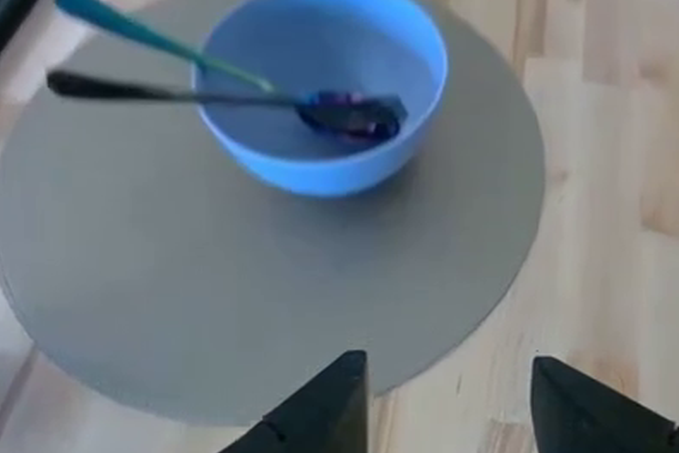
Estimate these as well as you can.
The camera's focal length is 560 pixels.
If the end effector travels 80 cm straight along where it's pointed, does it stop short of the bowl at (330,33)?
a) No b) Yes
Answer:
a) No
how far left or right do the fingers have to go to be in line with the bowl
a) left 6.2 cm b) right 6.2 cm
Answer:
a) left 6.2 cm
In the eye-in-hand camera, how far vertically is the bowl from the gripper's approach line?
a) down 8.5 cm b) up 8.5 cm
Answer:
b) up 8.5 cm
